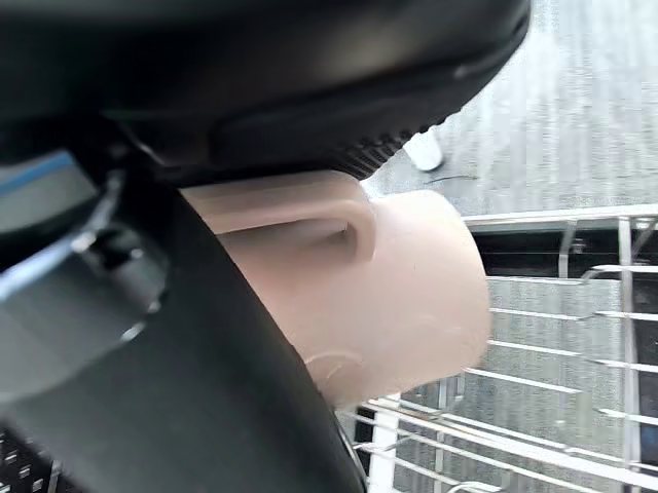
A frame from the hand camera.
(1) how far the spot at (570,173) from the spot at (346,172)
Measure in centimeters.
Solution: 60.9
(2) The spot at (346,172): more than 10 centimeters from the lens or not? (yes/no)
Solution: no
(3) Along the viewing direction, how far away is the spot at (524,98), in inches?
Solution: 23.5
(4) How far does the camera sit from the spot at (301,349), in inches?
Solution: 3.6
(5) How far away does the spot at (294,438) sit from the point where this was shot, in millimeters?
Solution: 72
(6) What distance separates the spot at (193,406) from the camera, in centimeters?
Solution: 5.3
